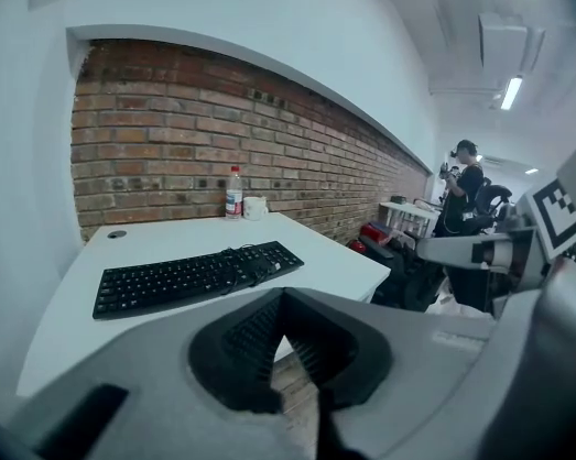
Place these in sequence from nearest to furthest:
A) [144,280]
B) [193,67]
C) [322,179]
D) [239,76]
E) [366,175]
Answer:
[144,280]
[193,67]
[239,76]
[322,179]
[366,175]

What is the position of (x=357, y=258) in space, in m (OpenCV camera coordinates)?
(0.226, 0.094, 0.528)

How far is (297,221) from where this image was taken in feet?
3.433

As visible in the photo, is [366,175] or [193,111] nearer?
[193,111]

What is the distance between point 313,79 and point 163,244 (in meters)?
0.933

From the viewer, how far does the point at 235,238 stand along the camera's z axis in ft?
1.809

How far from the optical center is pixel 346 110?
968 mm

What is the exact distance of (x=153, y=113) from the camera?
16.17 inches

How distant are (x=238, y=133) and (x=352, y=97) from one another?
0.737 metres

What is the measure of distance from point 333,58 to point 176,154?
91.9cm

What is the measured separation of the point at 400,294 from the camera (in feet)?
2.967

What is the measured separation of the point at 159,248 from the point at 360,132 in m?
1.472

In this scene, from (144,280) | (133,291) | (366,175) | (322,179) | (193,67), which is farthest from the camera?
(366,175)

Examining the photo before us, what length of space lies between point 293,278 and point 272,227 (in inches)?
12.79

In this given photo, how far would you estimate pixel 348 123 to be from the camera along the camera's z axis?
102.6 cm

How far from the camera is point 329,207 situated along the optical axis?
1.201 m

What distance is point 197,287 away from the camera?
29.5 centimetres

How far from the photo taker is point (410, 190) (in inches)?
96.16

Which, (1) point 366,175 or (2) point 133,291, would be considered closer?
(2) point 133,291

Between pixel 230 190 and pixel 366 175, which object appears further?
pixel 366 175

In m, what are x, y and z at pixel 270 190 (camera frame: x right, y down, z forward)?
(-0.091, -0.203, 0.844)

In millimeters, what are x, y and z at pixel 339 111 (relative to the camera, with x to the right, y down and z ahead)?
(361, -787, 935)

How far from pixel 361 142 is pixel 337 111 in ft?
1.287
